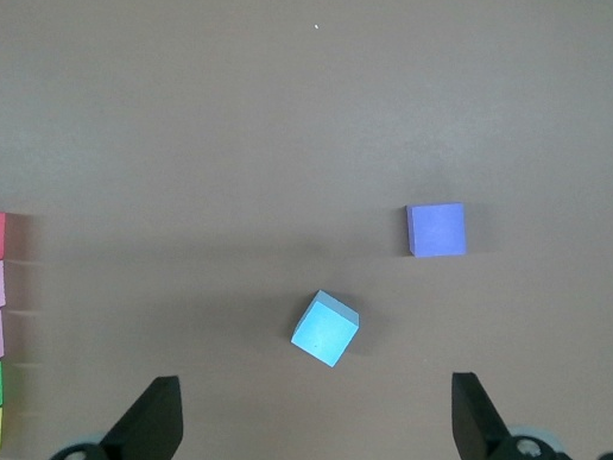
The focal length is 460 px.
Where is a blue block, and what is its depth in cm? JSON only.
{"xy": [327, 326], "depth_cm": 54.4}
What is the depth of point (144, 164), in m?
0.593
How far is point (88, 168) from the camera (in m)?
0.594
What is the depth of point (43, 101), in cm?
58.9
